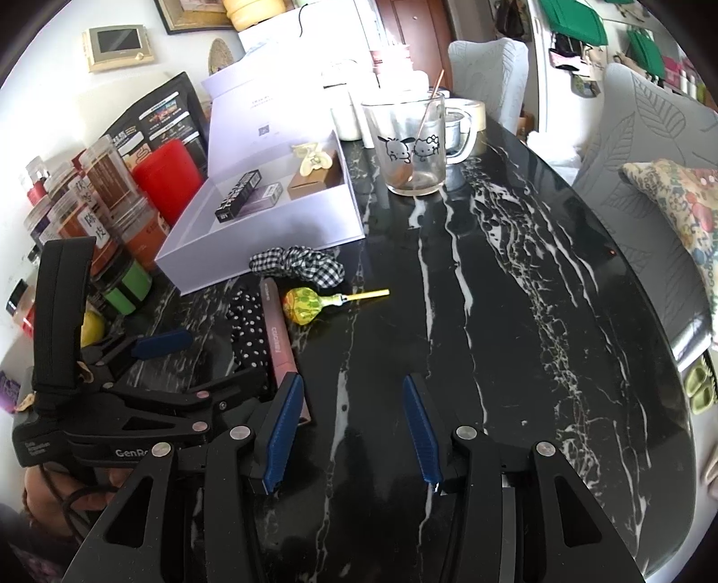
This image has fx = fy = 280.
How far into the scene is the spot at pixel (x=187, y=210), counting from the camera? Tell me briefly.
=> The camera is 0.314 m from the spot at pixel (x=187, y=210).
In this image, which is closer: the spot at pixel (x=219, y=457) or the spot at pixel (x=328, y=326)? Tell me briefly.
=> The closer one is the spot at pixel (x=219, y=457).
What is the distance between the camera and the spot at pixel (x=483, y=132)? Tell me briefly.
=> It's roughly 0.380 m from the lens.
